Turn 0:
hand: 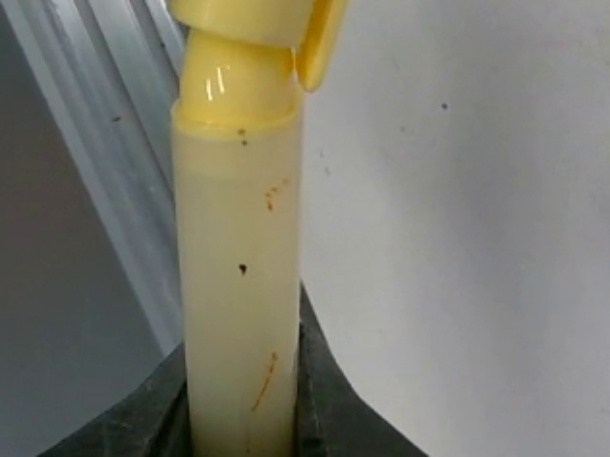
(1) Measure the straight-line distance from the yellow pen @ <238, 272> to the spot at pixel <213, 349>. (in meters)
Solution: 0.012
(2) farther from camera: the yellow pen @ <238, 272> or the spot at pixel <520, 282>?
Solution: spot at pixel <520, 282>
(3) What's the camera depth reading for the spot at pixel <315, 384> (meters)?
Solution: 0.108
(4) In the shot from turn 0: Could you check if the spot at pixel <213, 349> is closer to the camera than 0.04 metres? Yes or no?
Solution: no
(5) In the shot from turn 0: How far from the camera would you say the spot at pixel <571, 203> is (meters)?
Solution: 0.282
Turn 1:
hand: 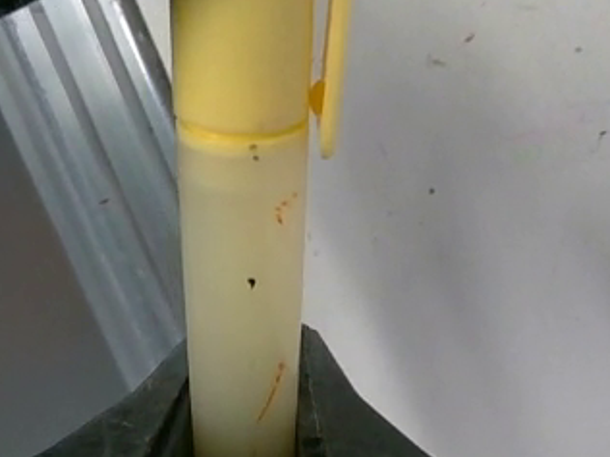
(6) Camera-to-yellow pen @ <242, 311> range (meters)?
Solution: 0.088
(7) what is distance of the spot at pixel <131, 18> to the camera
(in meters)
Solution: 0.322
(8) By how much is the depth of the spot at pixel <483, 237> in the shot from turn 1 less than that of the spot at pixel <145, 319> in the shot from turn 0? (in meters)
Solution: 0.111
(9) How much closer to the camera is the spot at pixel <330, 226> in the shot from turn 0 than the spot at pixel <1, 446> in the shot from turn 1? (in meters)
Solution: 0.118
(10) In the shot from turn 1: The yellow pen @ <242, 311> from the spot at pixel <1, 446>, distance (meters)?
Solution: 0.421
